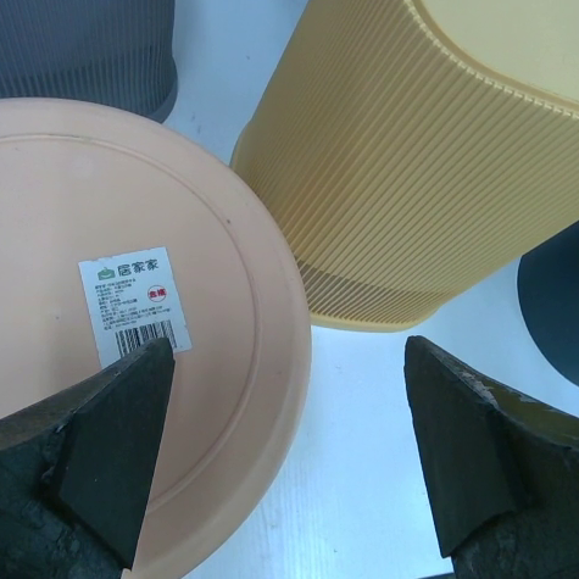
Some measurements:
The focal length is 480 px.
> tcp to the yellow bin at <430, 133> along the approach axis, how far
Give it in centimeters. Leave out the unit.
12.4
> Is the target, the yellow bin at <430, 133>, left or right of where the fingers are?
right
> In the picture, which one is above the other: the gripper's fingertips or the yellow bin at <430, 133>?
the yellow bin at <430, 133>
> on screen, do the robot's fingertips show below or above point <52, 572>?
above
